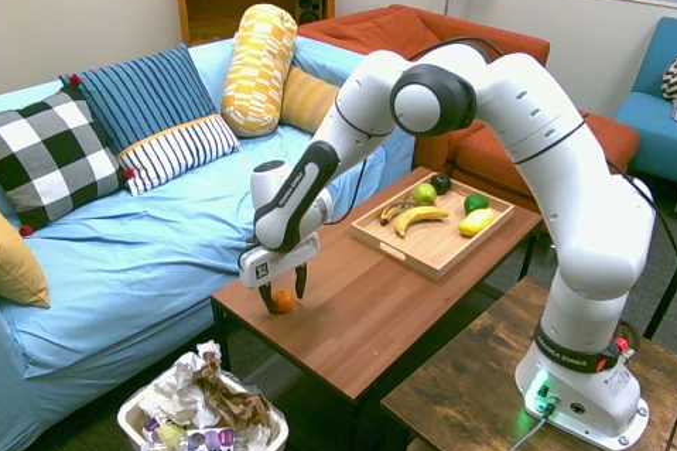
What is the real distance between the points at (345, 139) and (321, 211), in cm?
19.9
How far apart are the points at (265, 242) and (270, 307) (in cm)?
25.3
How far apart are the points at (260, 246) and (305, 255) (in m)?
0.12
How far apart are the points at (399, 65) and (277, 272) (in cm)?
54.4
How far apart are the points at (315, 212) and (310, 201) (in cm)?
9.7
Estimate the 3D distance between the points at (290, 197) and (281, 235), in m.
0.08
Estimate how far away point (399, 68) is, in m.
0.87
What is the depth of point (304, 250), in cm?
126.4
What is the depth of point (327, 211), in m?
1.11
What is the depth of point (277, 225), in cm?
102.5
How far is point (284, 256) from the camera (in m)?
1.23
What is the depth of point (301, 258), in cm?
126.5
